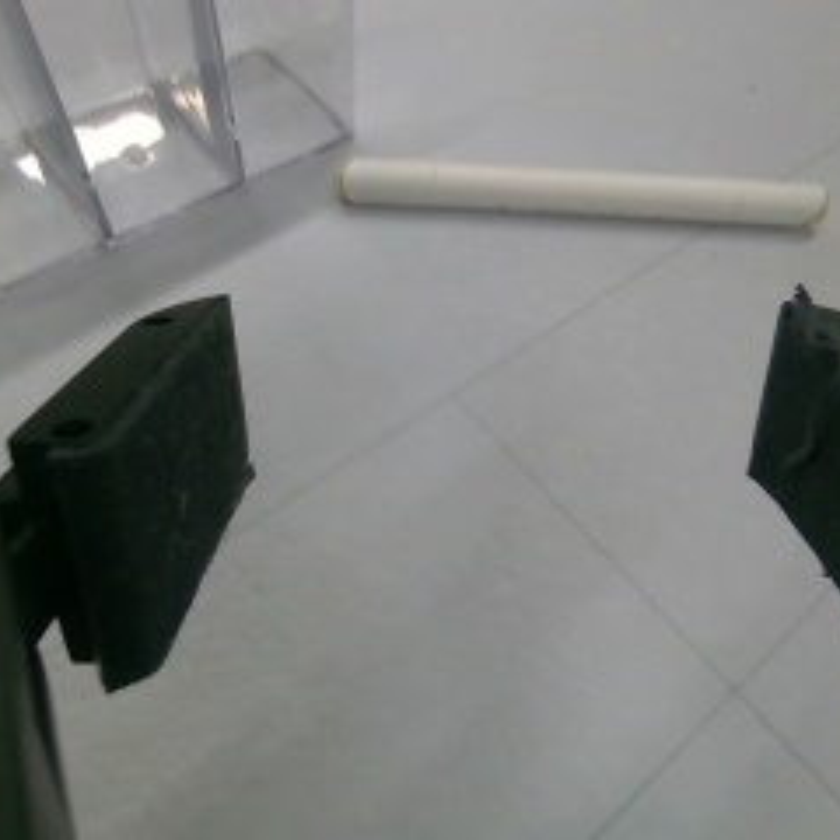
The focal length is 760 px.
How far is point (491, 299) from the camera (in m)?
0.208
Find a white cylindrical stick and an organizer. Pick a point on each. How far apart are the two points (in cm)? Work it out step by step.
White cylindrical stick: at (383, 183), depth ≈ 21.8 cm
Organizer: at (36, 124), depth ≈ 16.9 cm
Gap in the image plane ≈ 7.3 cm
Depth gap = 21.8 − 16.9 = 4.9 cm
Straight-line distance = √(gap in the image plane² + depth gap²) = √(7.3² + 4.9²) = 8.8 cm
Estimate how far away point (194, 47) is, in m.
0.180
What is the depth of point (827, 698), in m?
0.158
